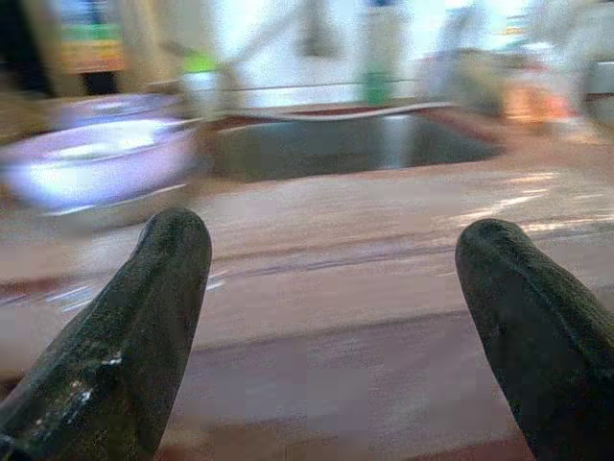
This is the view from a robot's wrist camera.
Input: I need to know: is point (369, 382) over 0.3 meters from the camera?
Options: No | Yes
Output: Yes
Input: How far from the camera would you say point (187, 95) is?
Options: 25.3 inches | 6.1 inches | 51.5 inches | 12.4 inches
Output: 25.3 inches
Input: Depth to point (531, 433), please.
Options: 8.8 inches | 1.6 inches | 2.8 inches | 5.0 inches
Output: 2.8 inches
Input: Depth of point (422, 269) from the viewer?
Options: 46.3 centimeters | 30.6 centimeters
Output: 30.6 centimeters
